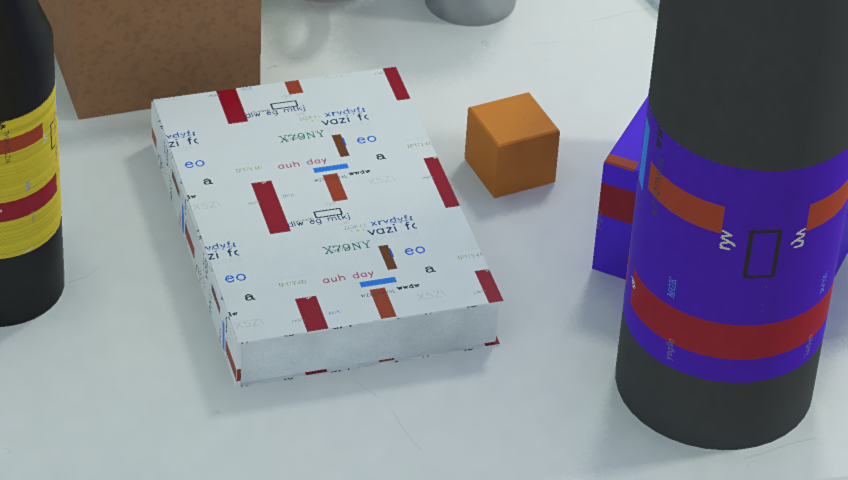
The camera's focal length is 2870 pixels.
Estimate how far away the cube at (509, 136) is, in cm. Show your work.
Real size ~ 4.5 cm
Edge pixels: (500, 99), (523, 190)
Size in pixels = sqrt((523 - 500)**2 + (190 - 99)**2) = 94 px
Depth = focal length * real size / size in pixels = 2870 * 4.5 / 94 = 137.4 cm
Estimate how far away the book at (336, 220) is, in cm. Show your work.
Real size ~ 12.6 cm
Edge pixels: (187, 245), (457, 201)
Size in pixels = sqrt((457 - 187)**2 + (245 - 201)**2) = 274 px
Depth = focal length * real size / size in pixels = 2870 * 12.6 / 274 = 132.0 cm
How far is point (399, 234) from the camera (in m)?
1.302
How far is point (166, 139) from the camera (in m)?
1.349
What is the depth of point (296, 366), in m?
1.264
